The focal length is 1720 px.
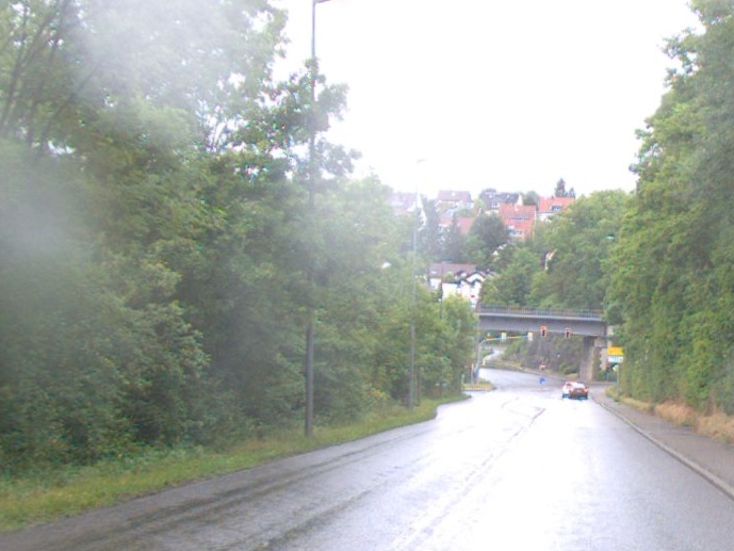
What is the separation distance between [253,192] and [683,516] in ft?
61.8

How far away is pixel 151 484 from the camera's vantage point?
78.2ft

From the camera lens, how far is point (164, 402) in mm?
33457

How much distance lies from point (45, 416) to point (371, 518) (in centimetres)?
773

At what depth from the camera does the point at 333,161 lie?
38.6 metres

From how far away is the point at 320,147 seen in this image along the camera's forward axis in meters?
39.8

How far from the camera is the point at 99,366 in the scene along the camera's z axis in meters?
28.4

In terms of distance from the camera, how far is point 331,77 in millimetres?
39607

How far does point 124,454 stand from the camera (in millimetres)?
29639

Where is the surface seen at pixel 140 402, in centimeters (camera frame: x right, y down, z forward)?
(-420, 228, 3311)

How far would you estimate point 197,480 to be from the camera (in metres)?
26.1

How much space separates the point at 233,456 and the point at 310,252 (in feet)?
18.5

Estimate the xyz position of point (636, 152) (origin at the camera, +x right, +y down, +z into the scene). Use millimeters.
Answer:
(9597, -4208, 61289)

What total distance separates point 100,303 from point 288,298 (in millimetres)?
7774

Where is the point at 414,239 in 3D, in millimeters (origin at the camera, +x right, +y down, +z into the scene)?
(1908, -1383, 68712)

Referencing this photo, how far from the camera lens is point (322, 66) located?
3919cm

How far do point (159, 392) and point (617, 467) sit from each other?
898cm
